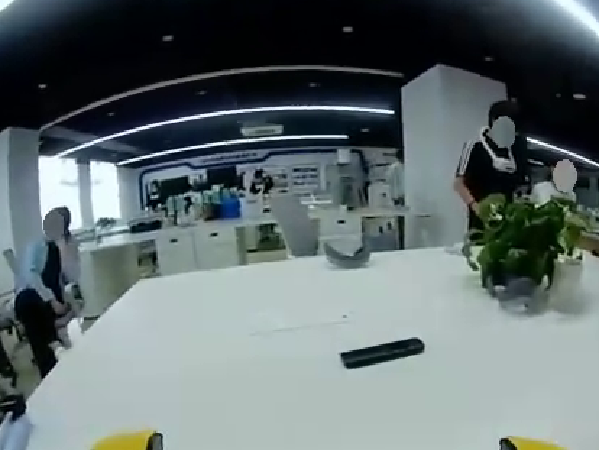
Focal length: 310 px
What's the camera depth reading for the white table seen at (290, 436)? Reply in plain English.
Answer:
The white table seen at (290, 436) has a depth from the camera of 1.0 ft.
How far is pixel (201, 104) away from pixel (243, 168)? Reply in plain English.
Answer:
Measured point to point, pixel (201, 104) and pixel (243, 168) are 4.6 ft apart.
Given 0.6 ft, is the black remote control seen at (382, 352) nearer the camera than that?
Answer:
no
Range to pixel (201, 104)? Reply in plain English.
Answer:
Pixel (201, 104) has a depth from the camera of 12.7 ft.
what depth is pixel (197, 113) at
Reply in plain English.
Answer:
The distance from the camera to pixel (197, 113) is 13.4 ft.
